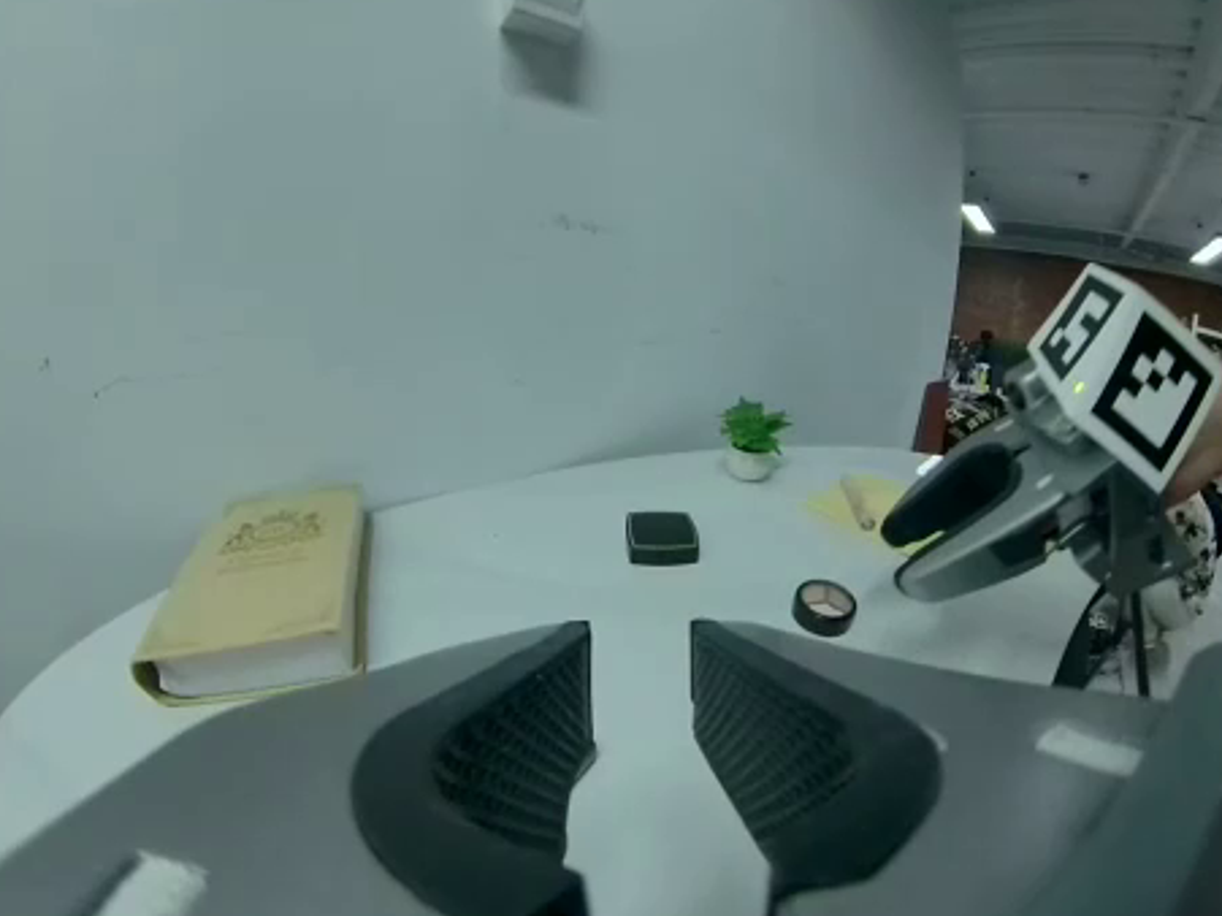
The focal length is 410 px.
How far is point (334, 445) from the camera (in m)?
0.365
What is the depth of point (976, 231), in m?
4.097
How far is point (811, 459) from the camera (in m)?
0.613
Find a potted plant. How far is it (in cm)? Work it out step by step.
Pixel: (749, 429)
Edge pixels: (736, 474), (761, 406)
Apparent size = √((761 − 736)² + (474 − 406)²) = 72 px
Actual size ≈ 9.7 cm
Distance = focal length × actual size ÷ apparent size = 410 × 9.7 ÷ 72 = 55.2 cm
